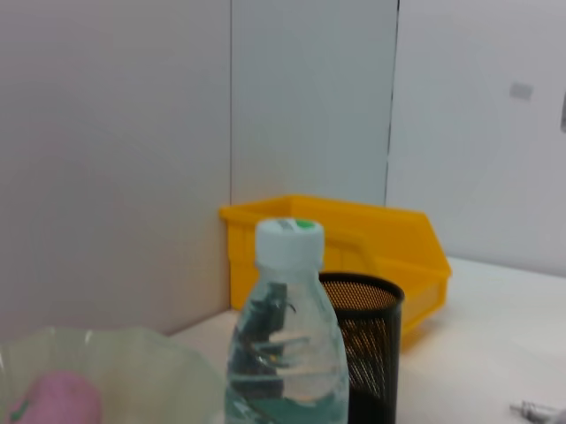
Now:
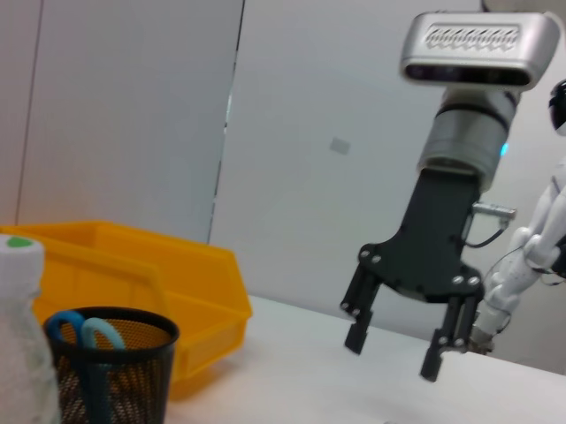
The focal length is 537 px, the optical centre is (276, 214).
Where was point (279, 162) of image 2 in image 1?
[454, 117]
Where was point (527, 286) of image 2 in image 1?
out of view
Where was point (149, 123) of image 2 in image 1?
[325, 97]
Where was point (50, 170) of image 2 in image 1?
[251, 154]
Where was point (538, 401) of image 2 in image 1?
out of view
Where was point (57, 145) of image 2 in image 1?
[255, 130]
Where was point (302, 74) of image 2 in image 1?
[472, 20]
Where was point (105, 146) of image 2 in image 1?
[292, 125]
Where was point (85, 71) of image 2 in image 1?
[271, 59]
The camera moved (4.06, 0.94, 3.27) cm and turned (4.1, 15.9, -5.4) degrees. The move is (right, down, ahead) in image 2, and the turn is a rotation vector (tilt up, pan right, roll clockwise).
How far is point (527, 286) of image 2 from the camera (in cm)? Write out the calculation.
In image 1: out of view, so can't triangulate
Depth by eye ~ 184.8 cm
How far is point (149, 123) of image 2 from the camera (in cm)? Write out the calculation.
In image 1: (325, 97)
Lens distortion: small
With the camera's turn undone = (325, 97) rotated by (-4.1, -15.9, 5.4) degrees = (184, 134)
Disparity in x = 184 - 149 = 35 px
Pixels from centre = 184 - 276 = -92 px
Depth = (focal length * move right - pixels from centre * move ahead) / disparity = (537 * 4.06 - (-92) * 3.27) / 35 = (2180.22 - (-300.84)) / 35 = 2481.06 / 35 = 70.9 cm
